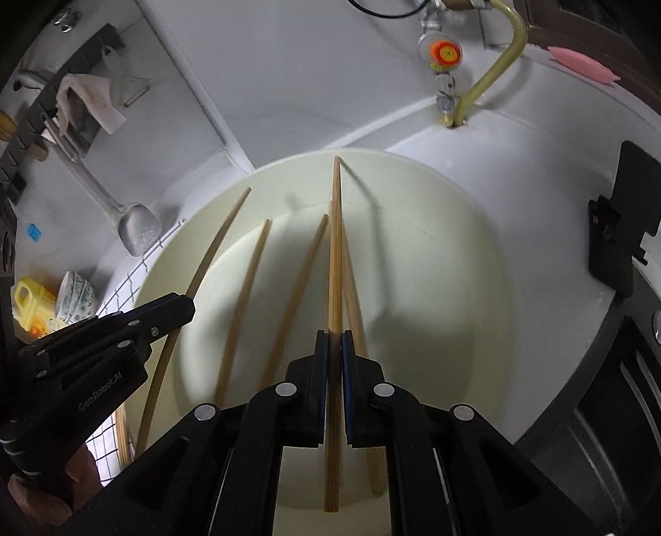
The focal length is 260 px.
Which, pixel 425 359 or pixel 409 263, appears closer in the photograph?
pixel 425 359

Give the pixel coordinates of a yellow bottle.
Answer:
(27,305)

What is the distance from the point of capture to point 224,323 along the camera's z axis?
21.1 centimetres

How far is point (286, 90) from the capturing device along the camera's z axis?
221 millimetres

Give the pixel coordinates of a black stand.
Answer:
(627, 234)

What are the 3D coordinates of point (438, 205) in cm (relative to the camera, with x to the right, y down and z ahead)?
(7.4, -4.4, 16.2)

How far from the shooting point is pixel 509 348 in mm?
87

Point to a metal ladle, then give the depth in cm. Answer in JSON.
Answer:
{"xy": [138, 230], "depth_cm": 36.5}

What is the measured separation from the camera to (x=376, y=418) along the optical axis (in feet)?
0.222

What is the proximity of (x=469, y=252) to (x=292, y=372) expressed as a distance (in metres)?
0.124

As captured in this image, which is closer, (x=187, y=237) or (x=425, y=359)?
(x=425, y=359)

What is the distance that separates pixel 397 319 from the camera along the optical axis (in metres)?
0.164

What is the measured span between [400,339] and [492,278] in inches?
2.76

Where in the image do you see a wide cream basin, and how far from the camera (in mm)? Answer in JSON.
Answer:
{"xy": [486, 232], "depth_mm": 117}

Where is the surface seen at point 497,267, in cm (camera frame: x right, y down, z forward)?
(8.4, -0.1, 11.0)

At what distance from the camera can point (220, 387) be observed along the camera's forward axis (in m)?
0.175

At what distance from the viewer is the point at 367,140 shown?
297 mm

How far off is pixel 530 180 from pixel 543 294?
0.500 feet

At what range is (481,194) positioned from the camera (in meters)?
0.231

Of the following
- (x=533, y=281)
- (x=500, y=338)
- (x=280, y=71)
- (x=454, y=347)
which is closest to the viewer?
(x=500, y=338)

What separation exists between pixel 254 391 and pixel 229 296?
9.5 centimetres
